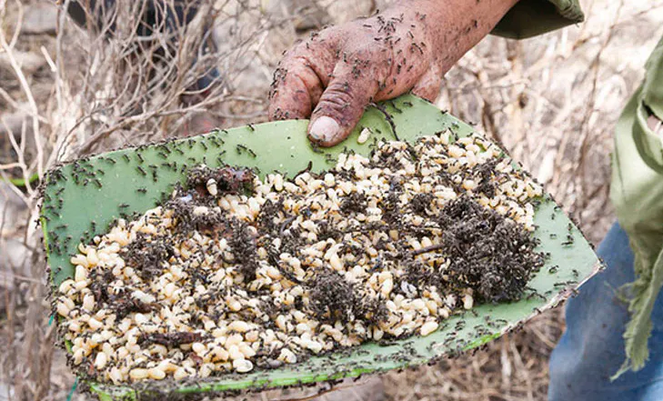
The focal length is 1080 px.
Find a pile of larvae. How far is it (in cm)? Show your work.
Pixel: (302, 262)
Edges: (62, 320), (535, 204)
Size in pixels = sqrt((535 - 62)^2 + (320 - 204)^2) = 487 px
Physical size: about 29.3 cm
Depth = focal length * physical size / size in pixels = 1080 * 29.3 / 487 = 65.0 cm
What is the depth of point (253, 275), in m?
0.646
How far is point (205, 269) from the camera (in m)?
0.644
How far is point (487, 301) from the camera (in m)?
0.641
